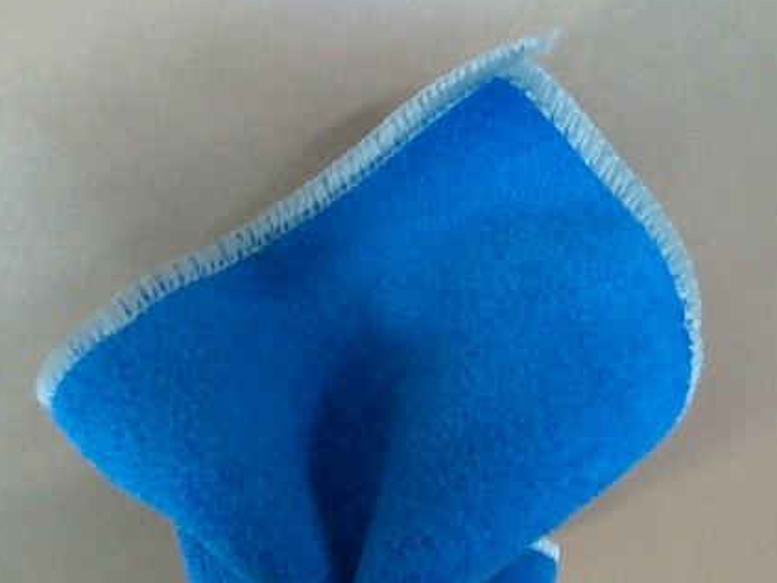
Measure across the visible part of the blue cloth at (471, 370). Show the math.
True span ≈ 17.6 cm
Edge pixels: (188, 570), (672, 229)
Span in the image = sqrt((672 - 188)^2 + (570 - 229)^2) = 592 px
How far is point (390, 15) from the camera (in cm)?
20.6
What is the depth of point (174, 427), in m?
0.149
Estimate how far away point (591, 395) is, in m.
0.149
